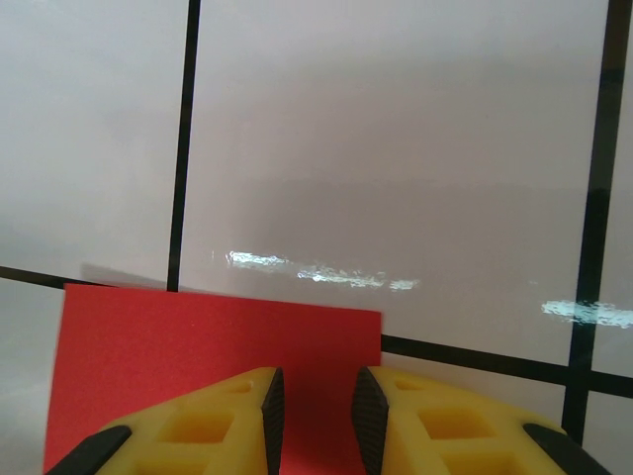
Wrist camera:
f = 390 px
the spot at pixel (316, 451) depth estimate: 94 mm
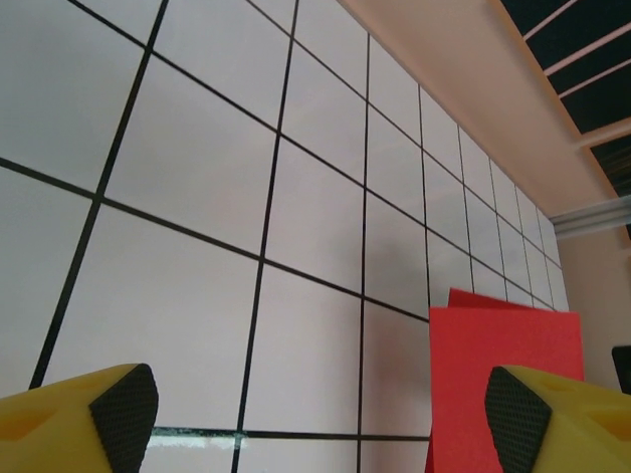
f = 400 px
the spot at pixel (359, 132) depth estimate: 371 mm
